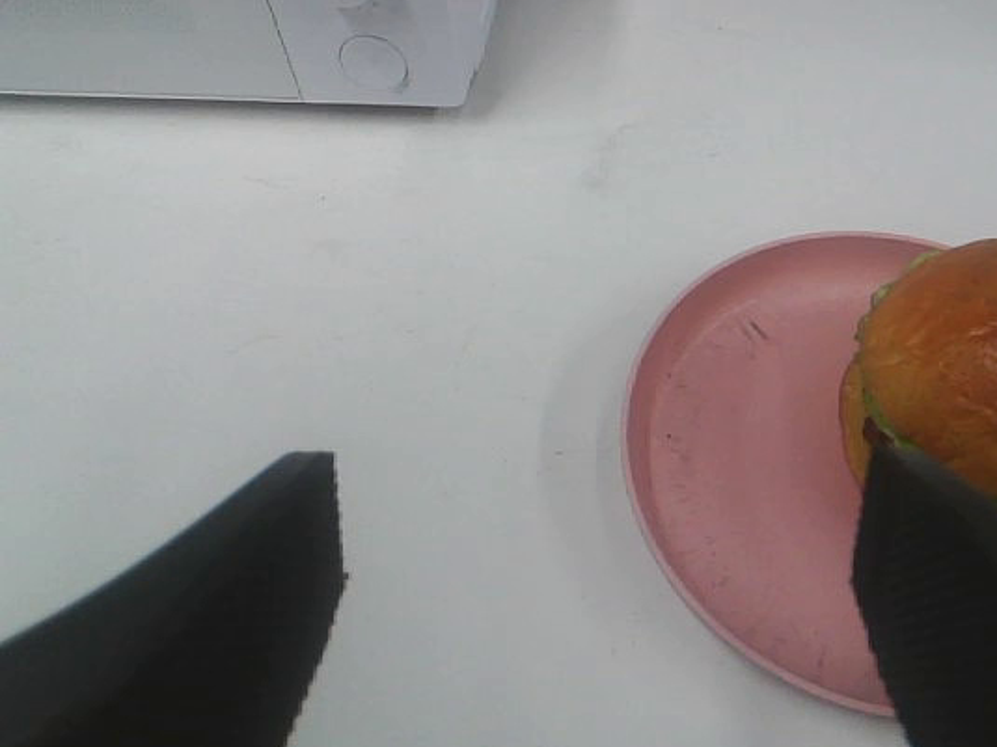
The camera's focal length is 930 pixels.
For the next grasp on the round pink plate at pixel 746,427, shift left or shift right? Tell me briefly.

right

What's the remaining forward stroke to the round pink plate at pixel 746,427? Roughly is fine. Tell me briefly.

I'd say 0.25 metres.

